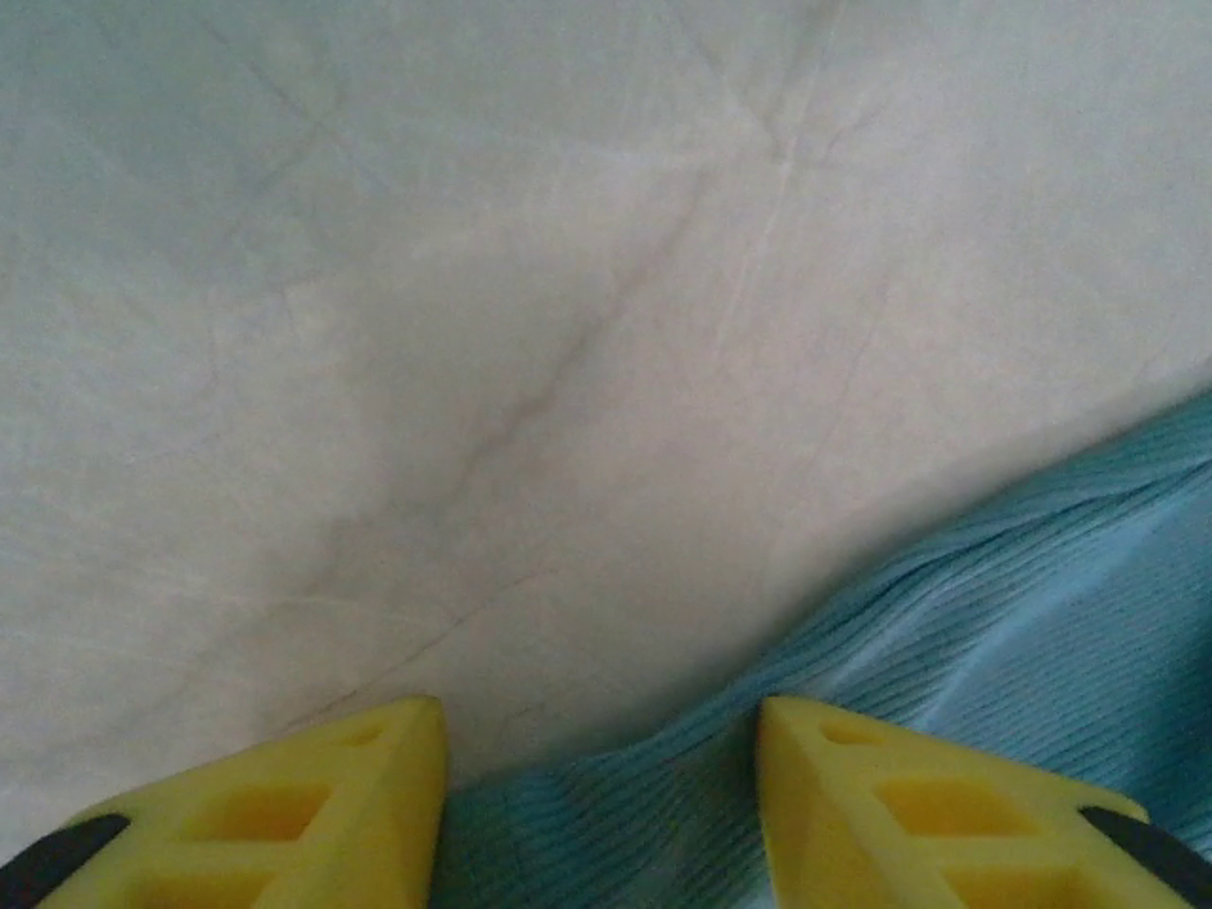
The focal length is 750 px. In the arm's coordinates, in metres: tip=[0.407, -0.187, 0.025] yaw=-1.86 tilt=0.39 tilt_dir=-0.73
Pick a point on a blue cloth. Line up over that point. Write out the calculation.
Blue cloth: at (1036, 633)
Spot straight below the gripper: (595, 723)
Error right in the image: about 0.060 m
Error up in the image: about 0.010 m
Image right, in the arm's axes = (cos(yaw), sin(yaw)) = (cos(-1.86), sin(-1.86)) = (-0.285, -0.958)
Image up, in the arm's axes = (-sin(yaw), cos(yaw)) = (0.958, -0.285)
Move = error right * image right + error up * image up = 0.060 * (-0.285, -0.958) + 0.010 * (0.958, -0.285) = (-0.008, -0.060) m
Goal = tip + move = (0.407, -0.187) + (-0.008, -0.060) = (0.399, -0.247) m
Distance to move = sqrt((-0.008)^2 + (-0.060)^2) = 0.061 m
Lined up already (within 0.02 m)? 0.061 >= 0.02, so no
